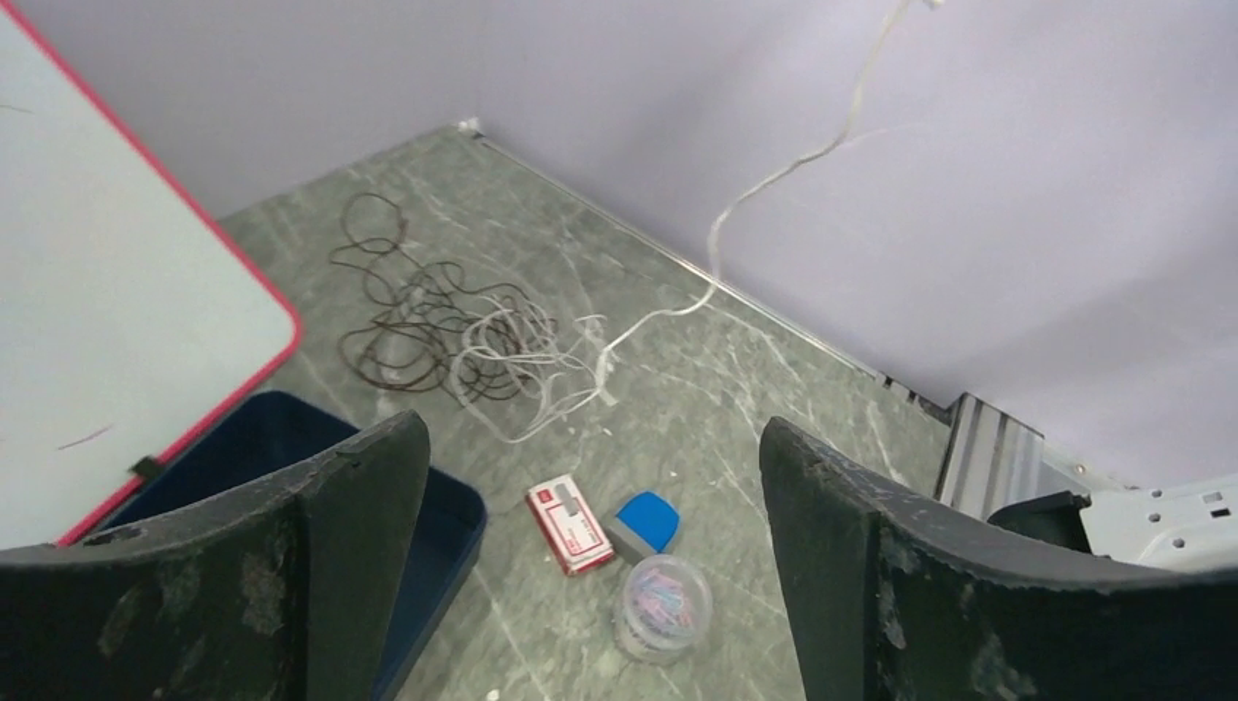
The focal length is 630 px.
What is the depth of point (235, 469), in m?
0.44
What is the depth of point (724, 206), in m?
0.73
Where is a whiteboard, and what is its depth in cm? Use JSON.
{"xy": [148, 327], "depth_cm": 41.2}
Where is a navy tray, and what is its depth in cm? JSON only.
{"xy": [276, 431], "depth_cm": 45.4}
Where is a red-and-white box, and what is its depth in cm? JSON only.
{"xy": [574, 533], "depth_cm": 46.3}
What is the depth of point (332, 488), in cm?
10.0
